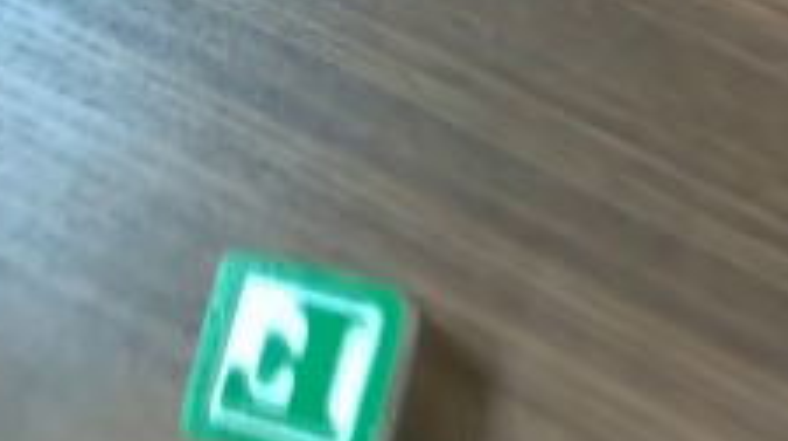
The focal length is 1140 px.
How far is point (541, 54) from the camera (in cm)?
20.6
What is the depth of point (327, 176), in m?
0.21
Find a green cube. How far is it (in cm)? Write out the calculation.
Position in the image: (313, 330)
Endpoints: (199, 340), (399, 393)
Size in the image = √((399 − 199)² + (393 − 340)²) = 207 px
Actual size ≈ 3.2 cm
Distance from the camera = focal length × actual size ÷ size in the image = 1140 × 3.2 ÷ 207 = 17.6 cm
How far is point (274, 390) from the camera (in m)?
0.17
